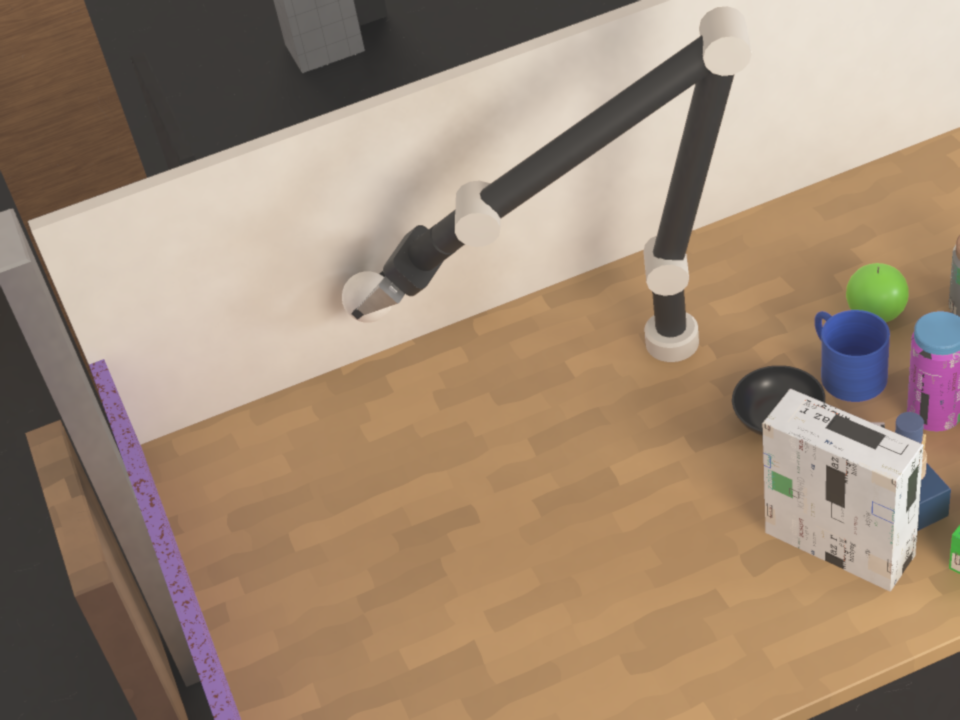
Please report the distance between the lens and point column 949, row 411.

I'd estimate 2.13 m.

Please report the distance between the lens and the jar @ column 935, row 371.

I'd estimate 2.07 m.

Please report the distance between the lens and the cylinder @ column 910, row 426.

I'd estimate 1.99 m.

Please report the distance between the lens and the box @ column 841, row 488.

I'd estimate 1.93 m.

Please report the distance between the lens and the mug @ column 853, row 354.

I'd estimate 2.26 m.

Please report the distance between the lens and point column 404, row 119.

I'd estimate 2.15 m.

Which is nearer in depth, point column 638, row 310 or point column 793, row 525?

Closer: point column 793, row 525

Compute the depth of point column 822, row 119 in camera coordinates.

Around 2.43 m.

